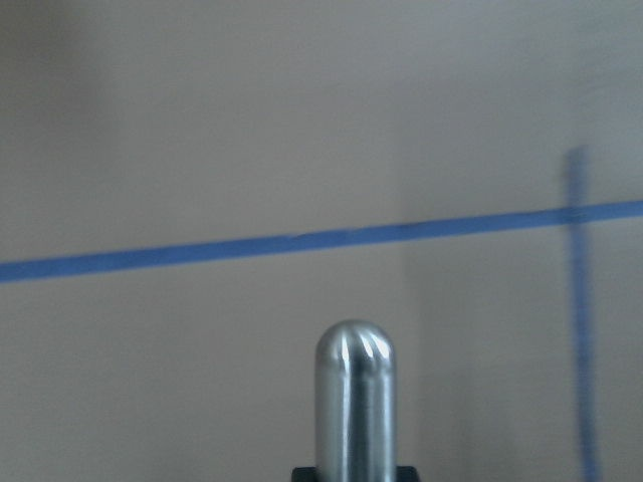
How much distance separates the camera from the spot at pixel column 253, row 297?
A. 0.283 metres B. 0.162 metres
A

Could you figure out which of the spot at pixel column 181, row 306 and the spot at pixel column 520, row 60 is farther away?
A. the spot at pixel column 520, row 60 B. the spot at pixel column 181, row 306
A

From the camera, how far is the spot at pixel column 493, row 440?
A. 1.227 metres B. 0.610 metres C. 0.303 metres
C

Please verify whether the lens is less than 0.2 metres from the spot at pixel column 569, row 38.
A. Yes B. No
B

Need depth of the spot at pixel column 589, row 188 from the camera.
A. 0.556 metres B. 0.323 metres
B

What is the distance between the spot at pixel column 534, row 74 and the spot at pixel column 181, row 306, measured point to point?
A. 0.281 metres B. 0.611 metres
A

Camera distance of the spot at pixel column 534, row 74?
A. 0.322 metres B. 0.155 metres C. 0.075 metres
A

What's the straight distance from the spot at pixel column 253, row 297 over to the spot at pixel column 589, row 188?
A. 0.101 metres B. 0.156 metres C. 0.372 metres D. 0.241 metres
D

